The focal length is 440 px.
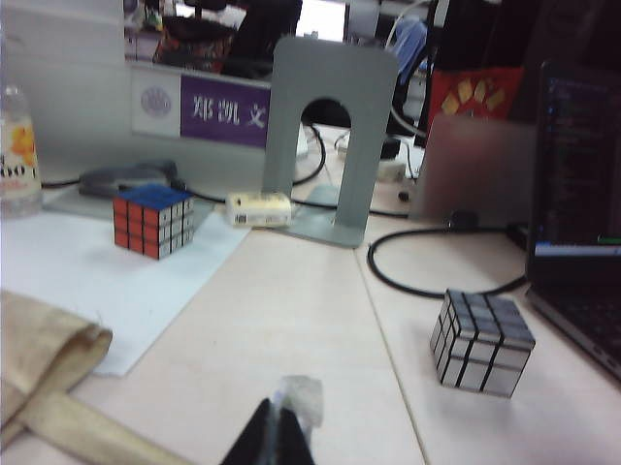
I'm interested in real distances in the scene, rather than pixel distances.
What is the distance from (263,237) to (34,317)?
27.1 cm

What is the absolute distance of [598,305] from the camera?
46.9 centimetres

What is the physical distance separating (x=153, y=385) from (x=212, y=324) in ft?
0.258

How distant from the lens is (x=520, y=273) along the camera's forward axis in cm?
55.9

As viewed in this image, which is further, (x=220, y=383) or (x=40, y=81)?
(x=40, y=81)

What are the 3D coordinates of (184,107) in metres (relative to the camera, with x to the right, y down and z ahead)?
(-0.167, -0.158, 0.562)

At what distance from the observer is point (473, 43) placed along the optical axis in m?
0.686

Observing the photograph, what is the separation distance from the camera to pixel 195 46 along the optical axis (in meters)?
2.762

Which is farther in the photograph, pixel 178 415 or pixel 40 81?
pixel 40 81

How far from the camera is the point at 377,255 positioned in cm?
54.4

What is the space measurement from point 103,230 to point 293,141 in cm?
25.1

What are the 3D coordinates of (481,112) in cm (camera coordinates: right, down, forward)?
(24.9, -17.8, 66.7)

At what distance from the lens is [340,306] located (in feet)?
1.409

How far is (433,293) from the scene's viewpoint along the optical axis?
47.3 cm

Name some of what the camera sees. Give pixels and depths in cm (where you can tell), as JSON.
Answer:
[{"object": "mirror cube", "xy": [482, 341]}, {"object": "small translucent scrap", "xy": [303, 395]}, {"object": "table", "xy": [292, 321], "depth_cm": 39.7}, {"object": "laptop", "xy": [582, 194], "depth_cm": 49.4}]

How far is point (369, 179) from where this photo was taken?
1.871 ft

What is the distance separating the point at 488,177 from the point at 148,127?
478mm

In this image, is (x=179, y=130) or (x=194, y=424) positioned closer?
(x=194, y=424)
